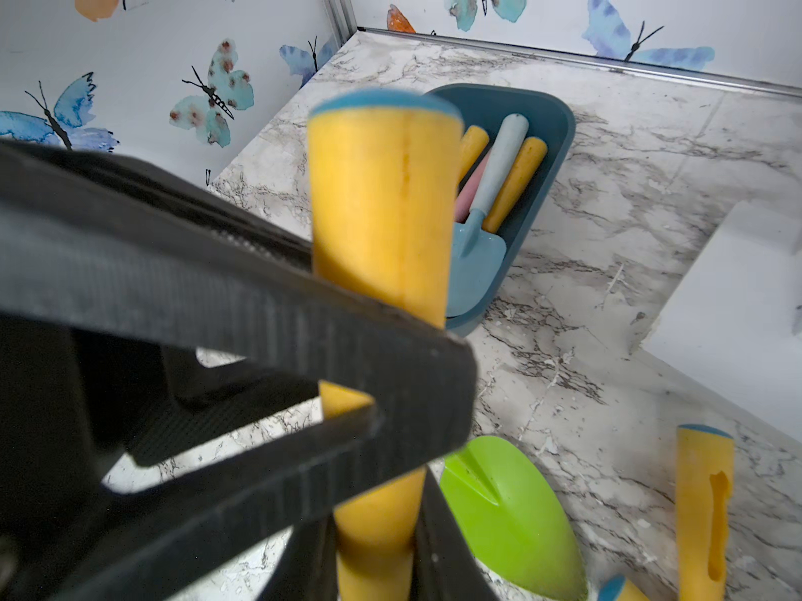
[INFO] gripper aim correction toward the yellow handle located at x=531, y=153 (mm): 155 to the right and 60 up
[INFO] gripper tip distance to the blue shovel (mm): 244
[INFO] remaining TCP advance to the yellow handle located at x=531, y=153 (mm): 283
